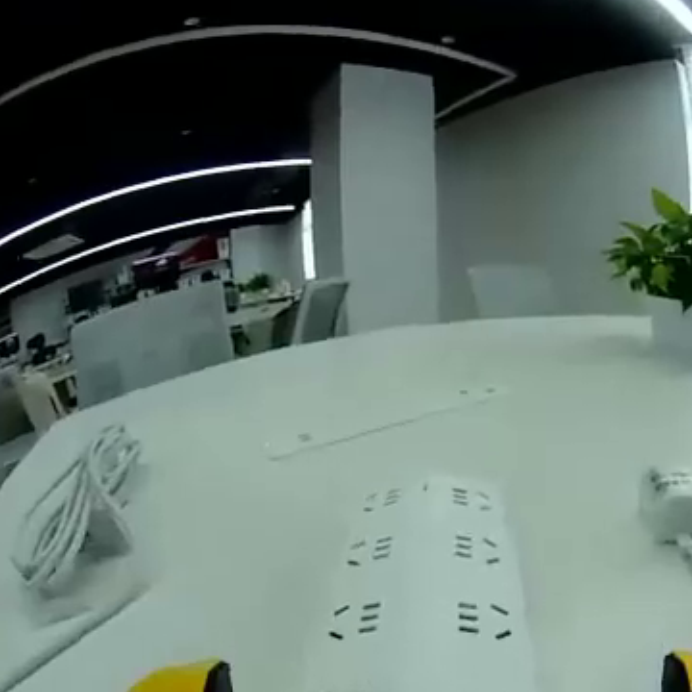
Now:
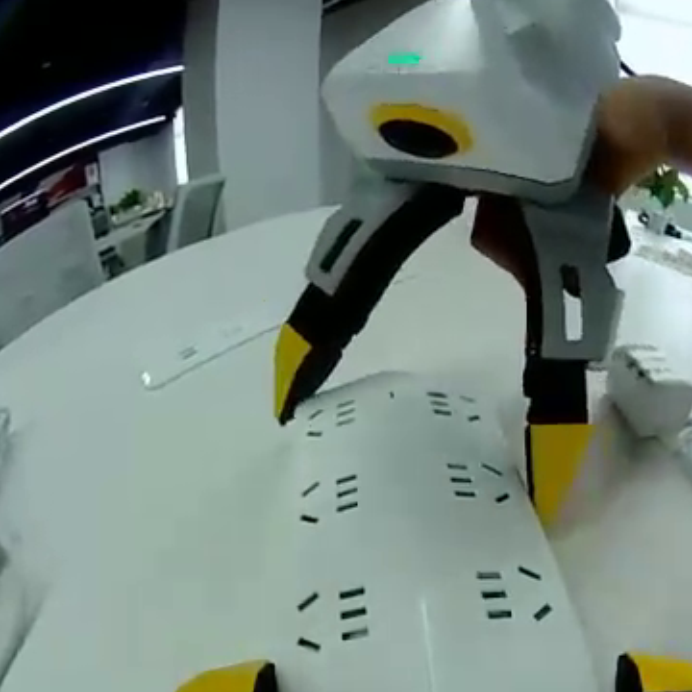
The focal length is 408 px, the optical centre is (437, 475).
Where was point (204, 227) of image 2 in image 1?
[327, 326]
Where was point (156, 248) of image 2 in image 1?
[282, 338]
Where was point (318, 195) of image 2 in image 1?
[436, 307]
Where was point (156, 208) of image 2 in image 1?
[283, 296]
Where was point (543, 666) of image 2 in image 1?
[501, 671]
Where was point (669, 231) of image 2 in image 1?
out of view
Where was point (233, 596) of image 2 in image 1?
[306, 608]
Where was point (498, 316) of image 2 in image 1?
[564, 437]
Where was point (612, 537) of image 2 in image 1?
[607, 613]
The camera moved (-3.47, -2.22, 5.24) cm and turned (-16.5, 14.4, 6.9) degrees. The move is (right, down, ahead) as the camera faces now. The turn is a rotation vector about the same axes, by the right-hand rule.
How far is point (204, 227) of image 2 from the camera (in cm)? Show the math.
Same point in image 1: (327, 326)
Lens distortion: too large to triangulate
Depth ≈ 118.8 cm
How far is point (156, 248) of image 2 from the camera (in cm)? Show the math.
Same point in image 1: (282, 338)
Lens distortion: too large to triangulate
Depth ≈ 112.9 cm
